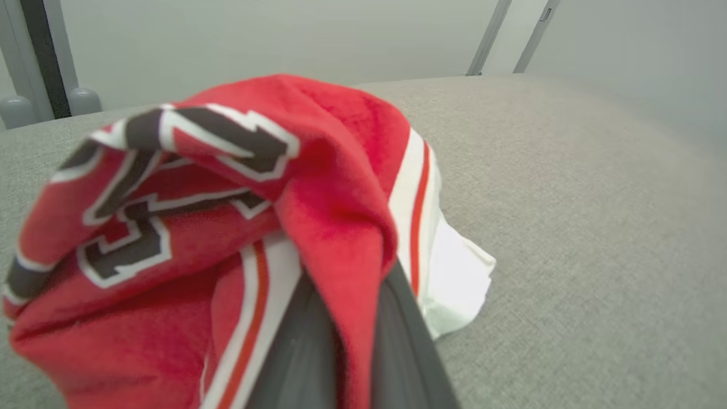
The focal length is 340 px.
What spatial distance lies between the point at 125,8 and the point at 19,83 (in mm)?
172

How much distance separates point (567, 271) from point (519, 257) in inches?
1.29

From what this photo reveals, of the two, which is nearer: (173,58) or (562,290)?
(562,290)

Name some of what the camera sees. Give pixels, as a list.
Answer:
- numbered garment (194,218)

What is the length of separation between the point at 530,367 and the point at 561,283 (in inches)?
2.63

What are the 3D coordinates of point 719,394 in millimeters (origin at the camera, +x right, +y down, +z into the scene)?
(184, 99, 166)

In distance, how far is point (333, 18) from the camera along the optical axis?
655mm

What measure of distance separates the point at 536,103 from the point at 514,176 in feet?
0.810

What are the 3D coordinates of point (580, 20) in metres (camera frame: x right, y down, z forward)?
(0.565, -0.479, 0.840)

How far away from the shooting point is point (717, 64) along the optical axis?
632 mm

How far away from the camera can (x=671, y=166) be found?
40.6 cm

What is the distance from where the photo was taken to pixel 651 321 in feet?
0.642

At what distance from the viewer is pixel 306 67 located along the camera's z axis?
0.687 metres

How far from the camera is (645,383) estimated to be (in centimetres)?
16.2

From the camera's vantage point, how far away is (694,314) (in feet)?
0.688

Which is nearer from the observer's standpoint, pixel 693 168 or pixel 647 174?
pixel 647 174

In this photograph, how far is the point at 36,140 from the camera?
223 mm

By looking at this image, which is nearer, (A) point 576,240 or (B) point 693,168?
(A) point 576,240
